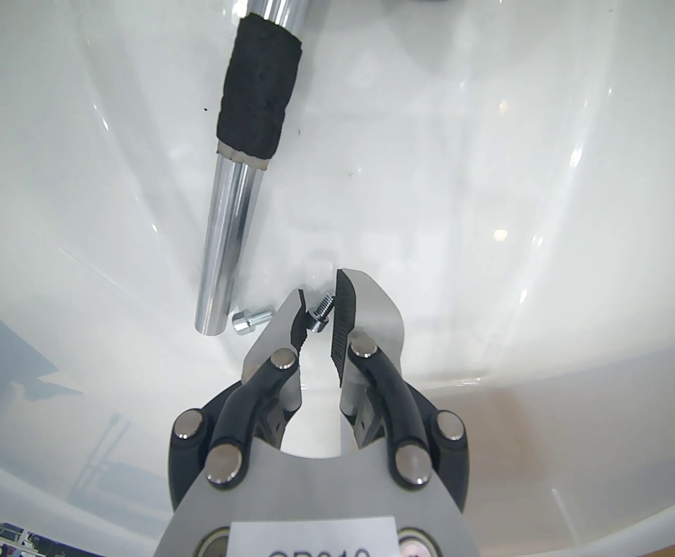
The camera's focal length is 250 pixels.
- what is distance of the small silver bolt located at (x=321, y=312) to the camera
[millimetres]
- 132 millimeters
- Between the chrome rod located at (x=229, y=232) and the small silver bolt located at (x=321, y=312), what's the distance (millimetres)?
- 60 millimeters
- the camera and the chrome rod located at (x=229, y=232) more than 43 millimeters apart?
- yes
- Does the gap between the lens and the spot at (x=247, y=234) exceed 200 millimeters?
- no
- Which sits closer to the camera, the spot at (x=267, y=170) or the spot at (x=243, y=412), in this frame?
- the spot at (x=243, y=412)
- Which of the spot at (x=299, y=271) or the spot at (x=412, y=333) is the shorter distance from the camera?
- the spot at (x=299, y=271)
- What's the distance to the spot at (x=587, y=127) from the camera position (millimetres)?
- 85 millimeters
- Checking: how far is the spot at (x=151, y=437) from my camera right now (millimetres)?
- 249 millimeters
